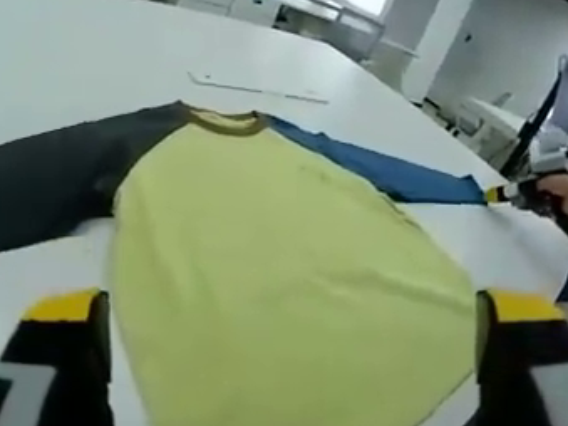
What depth would a depth sensor at the camera report for point x=314, y=124? [mm] 582
Is the distance from the camera to point x=443, y=24 greater than the distance to point x=300, y=213? Answer yes or no. Yes
What distance separates point x=443, y=19 from the camera? [mm] 3866
